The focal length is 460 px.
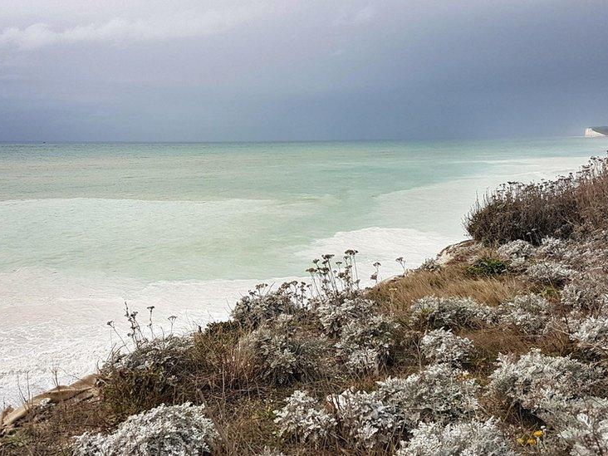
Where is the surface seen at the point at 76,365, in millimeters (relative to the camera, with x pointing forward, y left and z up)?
(6170, 3182, -1926)

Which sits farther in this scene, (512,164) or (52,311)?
(512,164)

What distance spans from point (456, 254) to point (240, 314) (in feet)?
18.1

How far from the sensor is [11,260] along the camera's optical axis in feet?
37.4

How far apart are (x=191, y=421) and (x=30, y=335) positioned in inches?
190

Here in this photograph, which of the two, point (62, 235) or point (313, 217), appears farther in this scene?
point (313, 217)

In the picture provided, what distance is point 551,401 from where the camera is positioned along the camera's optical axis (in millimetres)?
3604

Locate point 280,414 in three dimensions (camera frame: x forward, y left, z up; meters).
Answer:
(3.91, 0.21, -1.59)

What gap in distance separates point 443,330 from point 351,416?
220cm

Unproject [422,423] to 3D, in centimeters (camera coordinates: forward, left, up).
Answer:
(345, -86, -144)

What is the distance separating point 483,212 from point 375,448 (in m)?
8.74

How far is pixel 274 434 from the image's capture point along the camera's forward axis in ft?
12.7

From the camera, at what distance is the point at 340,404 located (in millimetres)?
3996

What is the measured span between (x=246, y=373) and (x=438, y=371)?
76.9 inches

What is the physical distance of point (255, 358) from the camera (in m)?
5.00

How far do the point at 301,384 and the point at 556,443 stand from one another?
2.32 meters

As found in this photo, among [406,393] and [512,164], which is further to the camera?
[512,164]

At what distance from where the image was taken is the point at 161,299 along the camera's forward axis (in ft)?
29.1

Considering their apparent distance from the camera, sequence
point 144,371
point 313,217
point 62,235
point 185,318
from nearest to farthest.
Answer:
1. point 144,371
2. point 185,318
3. point 62,235
4. point 313,217

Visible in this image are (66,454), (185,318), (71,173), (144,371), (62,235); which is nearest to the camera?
(66,454)

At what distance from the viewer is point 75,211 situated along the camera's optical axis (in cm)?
1923

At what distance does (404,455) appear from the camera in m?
3.15

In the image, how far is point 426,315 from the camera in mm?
6049
